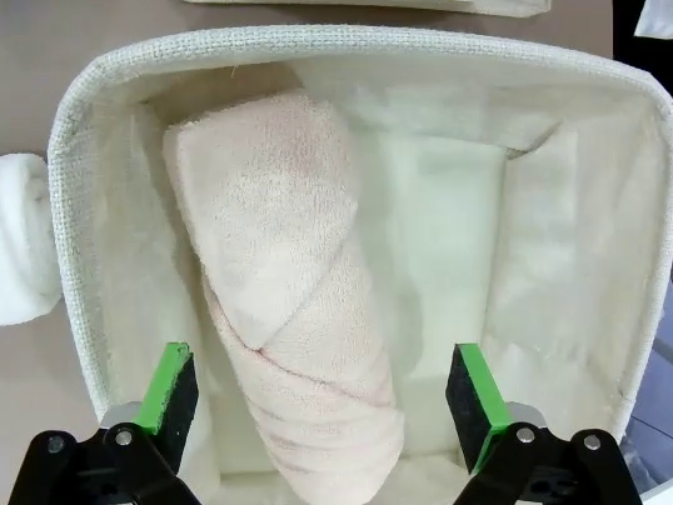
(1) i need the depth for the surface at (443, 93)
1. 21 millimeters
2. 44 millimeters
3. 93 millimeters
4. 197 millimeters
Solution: 4
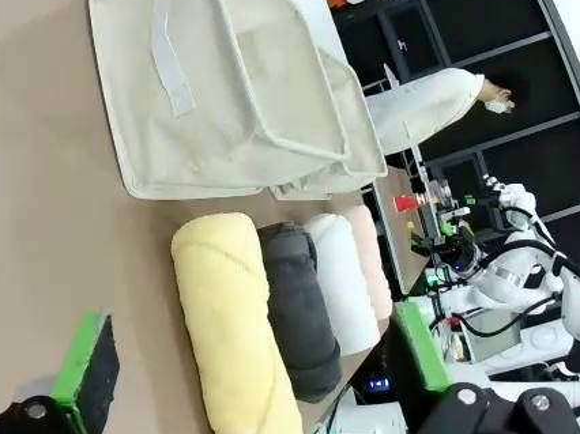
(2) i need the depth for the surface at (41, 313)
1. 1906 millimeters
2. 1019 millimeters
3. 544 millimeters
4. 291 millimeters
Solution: 4
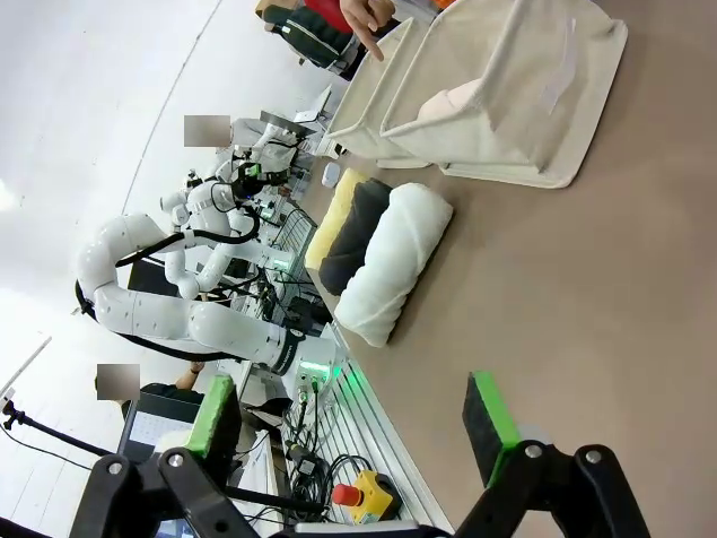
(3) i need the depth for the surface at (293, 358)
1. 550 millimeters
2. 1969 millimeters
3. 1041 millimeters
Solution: 3
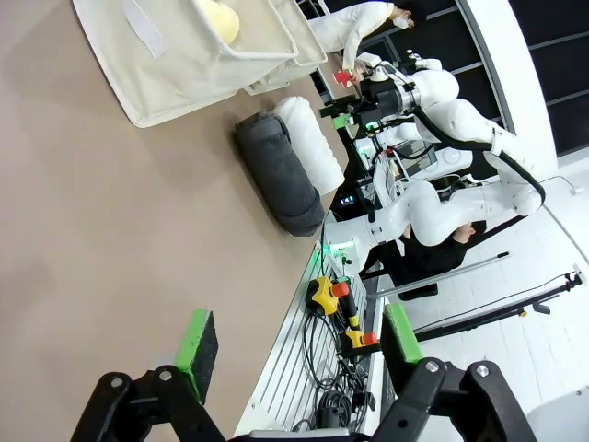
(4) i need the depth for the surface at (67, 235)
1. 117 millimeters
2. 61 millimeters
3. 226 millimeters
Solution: 3
